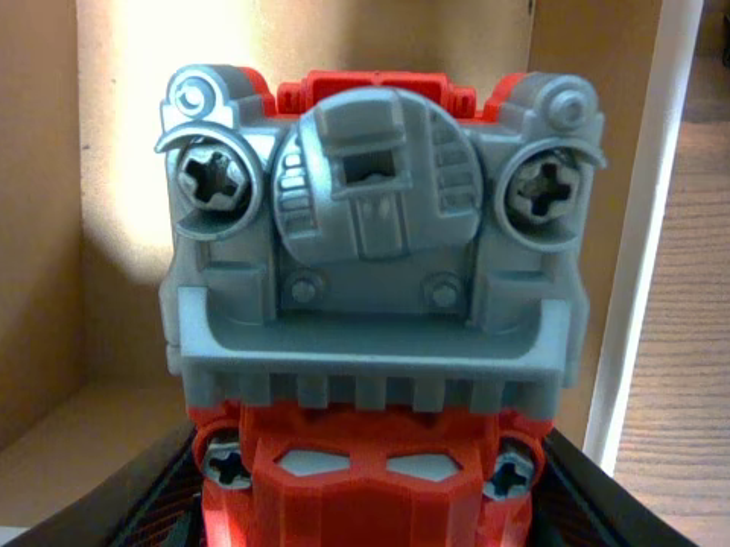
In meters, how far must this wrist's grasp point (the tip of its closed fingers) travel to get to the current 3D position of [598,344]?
0.07

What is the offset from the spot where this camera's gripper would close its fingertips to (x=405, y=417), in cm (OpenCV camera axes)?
(0.6, -1.4, -2.5)

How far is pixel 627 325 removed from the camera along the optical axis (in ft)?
0.39

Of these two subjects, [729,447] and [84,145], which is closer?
[84,145]

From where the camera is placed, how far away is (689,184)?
210 millimetres

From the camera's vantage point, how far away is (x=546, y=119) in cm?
6.2

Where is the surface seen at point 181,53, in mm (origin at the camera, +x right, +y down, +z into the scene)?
(-73, -88, 196)

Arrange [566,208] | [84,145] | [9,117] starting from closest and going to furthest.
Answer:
[566,208] → [9,117] → [84,145]

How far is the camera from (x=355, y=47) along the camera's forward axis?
0.644 feet

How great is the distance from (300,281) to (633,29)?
113 mm

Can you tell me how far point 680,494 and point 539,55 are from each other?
0.22m

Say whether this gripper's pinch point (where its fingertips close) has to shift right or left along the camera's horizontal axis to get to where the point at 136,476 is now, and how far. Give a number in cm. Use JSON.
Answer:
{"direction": "left", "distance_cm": 3.2}

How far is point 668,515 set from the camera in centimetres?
24.3

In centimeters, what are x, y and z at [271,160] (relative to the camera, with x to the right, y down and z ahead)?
(-1.2, -1.5, 6.5)

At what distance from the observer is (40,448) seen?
16.7cm

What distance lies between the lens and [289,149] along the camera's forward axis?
6.3 centimetres

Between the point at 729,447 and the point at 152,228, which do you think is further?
the point at 729,447

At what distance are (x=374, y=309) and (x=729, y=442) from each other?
251 millimetres

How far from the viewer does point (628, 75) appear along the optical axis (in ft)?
0.40

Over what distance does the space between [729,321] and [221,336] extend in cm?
24.4

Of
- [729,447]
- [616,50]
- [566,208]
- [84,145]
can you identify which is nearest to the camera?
[566,208]

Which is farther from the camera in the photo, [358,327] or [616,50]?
[616,50]

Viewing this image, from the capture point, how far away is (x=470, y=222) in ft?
0.21

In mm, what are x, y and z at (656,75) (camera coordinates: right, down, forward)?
(67, -45, 111)

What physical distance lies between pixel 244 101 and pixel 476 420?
2.15 inches

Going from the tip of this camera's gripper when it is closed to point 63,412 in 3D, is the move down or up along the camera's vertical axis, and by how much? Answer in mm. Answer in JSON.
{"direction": "down", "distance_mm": 20}
